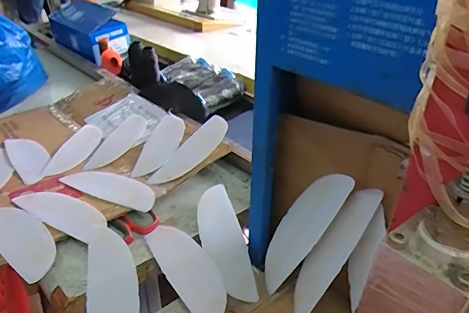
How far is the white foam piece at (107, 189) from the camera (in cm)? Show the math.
Edges: (60, 178), (153, 206)
True size: about 17.0 cm
Size in pixels = sqrt((153 - 60)^2 + (206 - 178)^2) = 97 px
Focal length: about 420 px
Distance = focal length * true size / size in pixels = 420 * 17.0 / 97 = 73.6 cm
